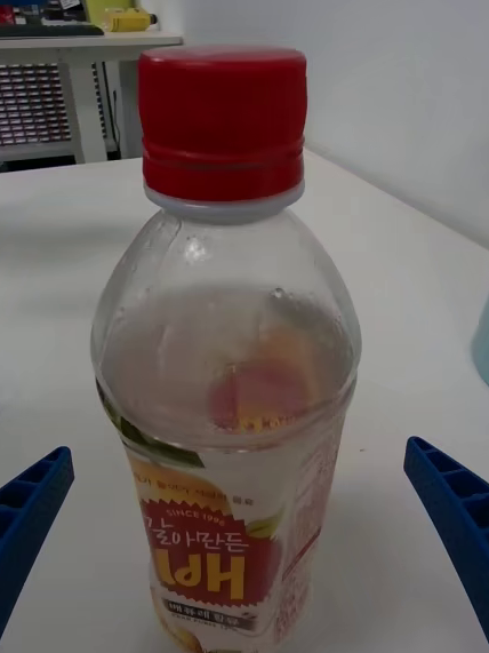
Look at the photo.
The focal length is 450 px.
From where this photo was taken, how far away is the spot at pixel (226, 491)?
10.5 cm

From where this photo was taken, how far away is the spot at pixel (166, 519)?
11.8 cm

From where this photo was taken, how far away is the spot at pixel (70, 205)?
56.4 cm

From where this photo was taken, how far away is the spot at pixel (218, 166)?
8.3 cm

